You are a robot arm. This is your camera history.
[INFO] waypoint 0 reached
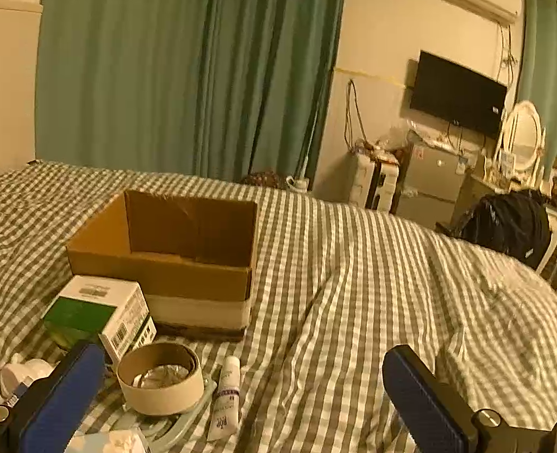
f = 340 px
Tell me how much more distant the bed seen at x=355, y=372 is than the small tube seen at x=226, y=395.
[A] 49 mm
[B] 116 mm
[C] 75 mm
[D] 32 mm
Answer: [A] 49 mm
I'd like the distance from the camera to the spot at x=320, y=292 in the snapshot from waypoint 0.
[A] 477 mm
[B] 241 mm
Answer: [A] 477 mm
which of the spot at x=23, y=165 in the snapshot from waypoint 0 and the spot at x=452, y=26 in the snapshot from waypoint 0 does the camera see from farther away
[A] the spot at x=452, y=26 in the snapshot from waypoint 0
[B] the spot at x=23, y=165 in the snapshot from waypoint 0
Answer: [A] the spot at x=452, y=26 in the snapshot from waypoint 0
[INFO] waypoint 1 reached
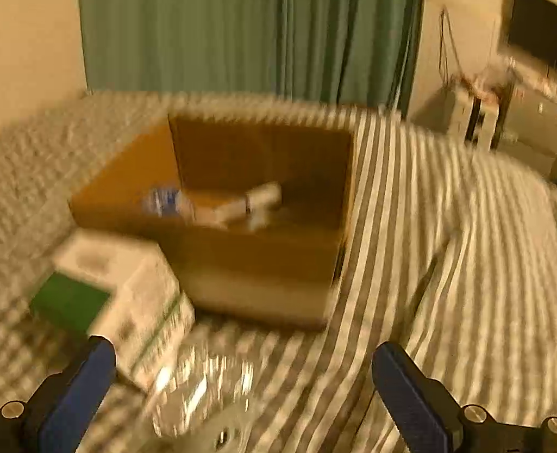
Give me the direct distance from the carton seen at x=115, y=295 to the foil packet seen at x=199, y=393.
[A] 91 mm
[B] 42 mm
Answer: [A] 91 mm
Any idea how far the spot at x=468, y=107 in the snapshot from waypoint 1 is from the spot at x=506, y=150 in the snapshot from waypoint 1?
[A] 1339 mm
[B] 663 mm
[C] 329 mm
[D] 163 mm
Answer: [C] 329 mm
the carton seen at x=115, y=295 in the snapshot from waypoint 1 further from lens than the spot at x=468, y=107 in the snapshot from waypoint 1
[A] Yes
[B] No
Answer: [B] No
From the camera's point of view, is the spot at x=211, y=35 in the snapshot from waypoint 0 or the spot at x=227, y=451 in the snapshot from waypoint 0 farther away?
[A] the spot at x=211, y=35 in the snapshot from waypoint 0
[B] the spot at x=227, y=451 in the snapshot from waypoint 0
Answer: [A] the spot at x=211, y=35 in the snapshot from waypoint 0
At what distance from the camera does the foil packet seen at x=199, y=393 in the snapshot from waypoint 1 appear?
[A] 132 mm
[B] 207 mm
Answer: [B] 207 mm
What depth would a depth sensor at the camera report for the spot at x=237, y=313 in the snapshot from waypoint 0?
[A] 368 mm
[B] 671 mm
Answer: [A] 368 mm
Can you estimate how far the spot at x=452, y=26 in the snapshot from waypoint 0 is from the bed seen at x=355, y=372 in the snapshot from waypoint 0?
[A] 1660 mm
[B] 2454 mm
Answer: [B] 2454 mm
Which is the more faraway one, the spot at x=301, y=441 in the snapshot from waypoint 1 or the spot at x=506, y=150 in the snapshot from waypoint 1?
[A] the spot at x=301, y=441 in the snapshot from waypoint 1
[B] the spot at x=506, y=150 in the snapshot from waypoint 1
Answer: [B] the spot at x=506, y=150 in the snapshot from waypoint 1
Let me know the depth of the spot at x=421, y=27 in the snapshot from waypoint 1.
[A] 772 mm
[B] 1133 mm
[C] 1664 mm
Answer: [C] 1664 mm
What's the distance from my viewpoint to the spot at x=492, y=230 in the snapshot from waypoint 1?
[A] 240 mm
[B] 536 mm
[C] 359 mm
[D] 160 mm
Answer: [C] 359 mm
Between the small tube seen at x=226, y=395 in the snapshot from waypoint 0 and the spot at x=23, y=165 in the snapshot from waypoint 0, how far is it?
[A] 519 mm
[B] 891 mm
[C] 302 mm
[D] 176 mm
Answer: [B] 891 mm
